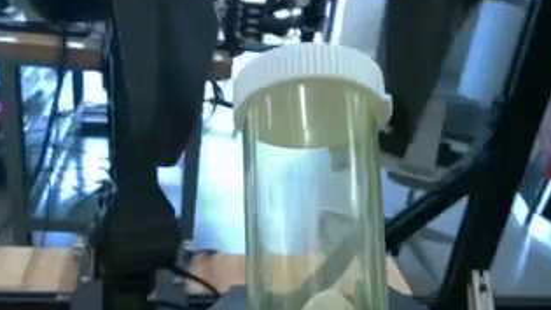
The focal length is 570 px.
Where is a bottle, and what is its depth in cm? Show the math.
Location: (312, 104)
Endpoints: (247, 259), (383, 256)
Apparent span = sqrt((383 - 247)^2 + (259 - 256)^2) = 136 px
True span ≈ 2.1 cm
Distance from the camera = focal length * true span / apparent span = 570 * 2.1 / 136 = 8.8 cm
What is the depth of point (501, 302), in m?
0.707
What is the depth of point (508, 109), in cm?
52.8
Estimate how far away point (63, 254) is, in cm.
74.0
